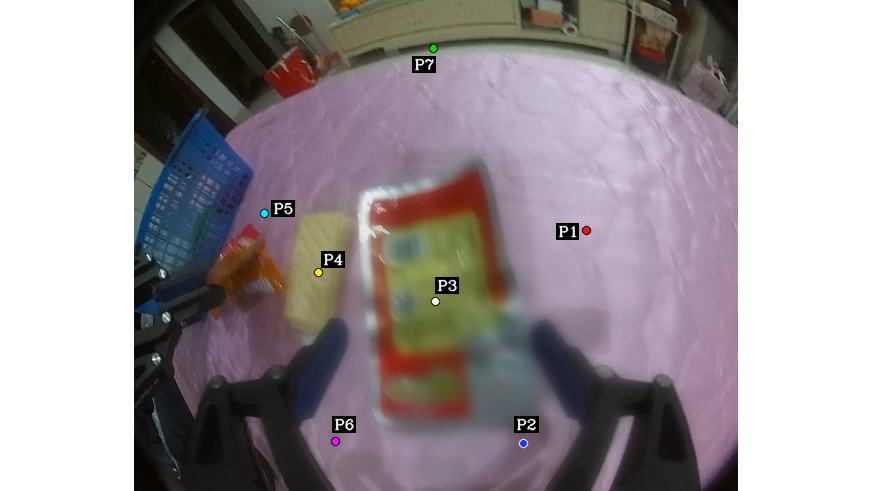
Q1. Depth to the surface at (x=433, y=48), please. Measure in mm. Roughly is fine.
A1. About 1061 millimeters.

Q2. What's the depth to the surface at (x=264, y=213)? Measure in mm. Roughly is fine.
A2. About 210 millimeters.

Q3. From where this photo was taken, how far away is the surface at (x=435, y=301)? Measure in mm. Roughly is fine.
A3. About 122 millimeters.

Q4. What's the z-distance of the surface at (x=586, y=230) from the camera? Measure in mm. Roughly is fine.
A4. About 120 millimeters.

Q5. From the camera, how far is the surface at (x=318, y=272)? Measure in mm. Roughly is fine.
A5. About 144 millimeters.

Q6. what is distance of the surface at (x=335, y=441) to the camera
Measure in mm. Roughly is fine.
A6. About 110 millimeters.

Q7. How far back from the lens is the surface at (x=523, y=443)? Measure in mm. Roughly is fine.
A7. About 88 millimeters.

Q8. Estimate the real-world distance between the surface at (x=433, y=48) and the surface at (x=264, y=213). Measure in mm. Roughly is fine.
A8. About 1402 millimeters.

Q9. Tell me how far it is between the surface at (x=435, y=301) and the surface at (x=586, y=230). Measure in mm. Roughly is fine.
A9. About 94 millimeters.

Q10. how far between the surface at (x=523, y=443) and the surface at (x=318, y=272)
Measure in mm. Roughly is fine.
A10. About 157 millimeters.

